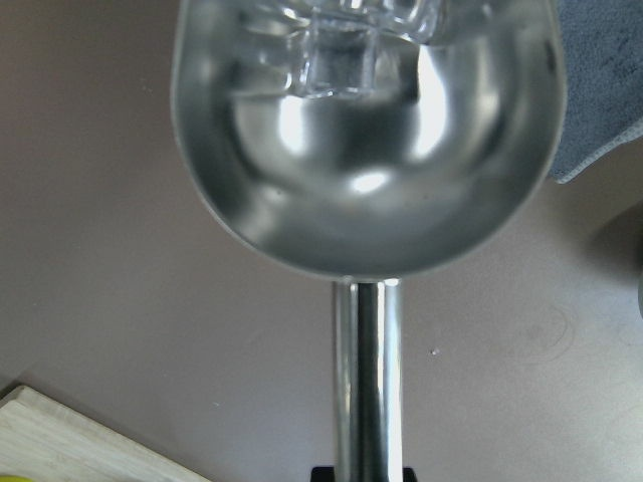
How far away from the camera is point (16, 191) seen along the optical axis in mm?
291

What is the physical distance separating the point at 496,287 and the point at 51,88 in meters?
0.329

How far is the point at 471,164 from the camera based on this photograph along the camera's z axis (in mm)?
138

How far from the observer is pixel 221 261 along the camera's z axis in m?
0.331

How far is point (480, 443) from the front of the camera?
0.473 metres

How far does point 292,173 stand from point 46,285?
0.280m

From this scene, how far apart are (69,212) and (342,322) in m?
0.255

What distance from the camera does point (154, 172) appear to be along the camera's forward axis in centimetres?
29.1

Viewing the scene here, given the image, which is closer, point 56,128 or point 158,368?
point 56,128

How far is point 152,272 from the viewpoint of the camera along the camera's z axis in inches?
13.06

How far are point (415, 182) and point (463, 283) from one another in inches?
9.61

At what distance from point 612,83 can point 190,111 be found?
252 millimetres

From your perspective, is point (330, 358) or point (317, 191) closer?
point (317, 191)

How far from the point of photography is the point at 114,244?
31.7 cm

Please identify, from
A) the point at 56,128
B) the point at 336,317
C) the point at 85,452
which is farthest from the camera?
the point at 85,452

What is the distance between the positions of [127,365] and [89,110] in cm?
21.0

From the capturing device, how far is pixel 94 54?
25.2 centimetres

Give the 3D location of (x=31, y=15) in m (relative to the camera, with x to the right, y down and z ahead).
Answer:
(-0.151, -0.116, 0.239)

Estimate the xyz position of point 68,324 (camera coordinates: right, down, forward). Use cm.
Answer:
(-19.3, 6.5, 35.2)

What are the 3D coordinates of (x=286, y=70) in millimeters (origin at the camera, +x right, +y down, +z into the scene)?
(-10, -48, 132)

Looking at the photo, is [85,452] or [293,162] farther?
[85,452]

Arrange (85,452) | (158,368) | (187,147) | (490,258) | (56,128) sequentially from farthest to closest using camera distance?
(85,452) > (158,368) > (490,258) > (56,128) > (187,147)

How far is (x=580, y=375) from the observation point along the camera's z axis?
0.426 metres
